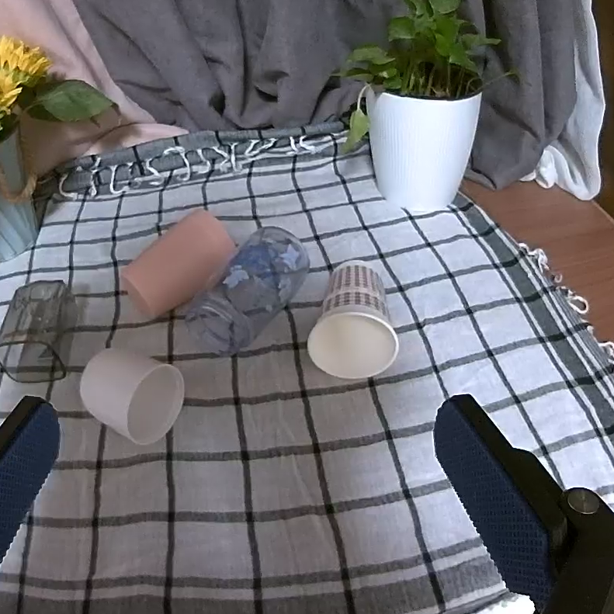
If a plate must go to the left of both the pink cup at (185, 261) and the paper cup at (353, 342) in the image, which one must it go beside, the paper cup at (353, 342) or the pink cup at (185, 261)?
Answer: The pink cup.
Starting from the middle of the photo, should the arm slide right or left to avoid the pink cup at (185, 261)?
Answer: Right.
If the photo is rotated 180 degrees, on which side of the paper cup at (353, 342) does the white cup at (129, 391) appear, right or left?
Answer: Right.
